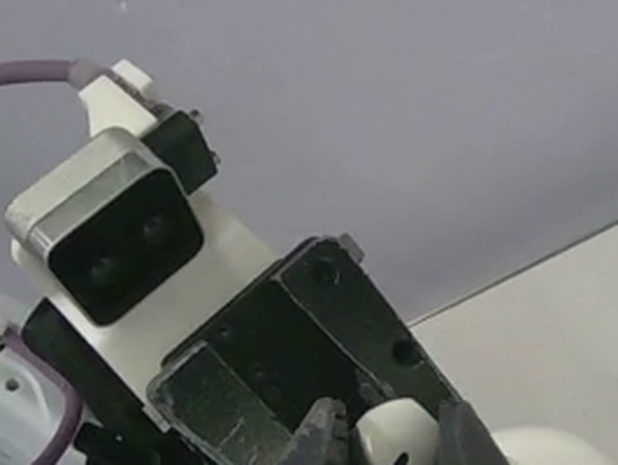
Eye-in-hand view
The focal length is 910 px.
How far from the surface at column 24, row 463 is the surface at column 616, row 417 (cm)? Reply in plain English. 36.6 cm or so.
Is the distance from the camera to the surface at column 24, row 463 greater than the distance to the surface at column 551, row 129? Nope.
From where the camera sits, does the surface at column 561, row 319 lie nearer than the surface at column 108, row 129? Nope.
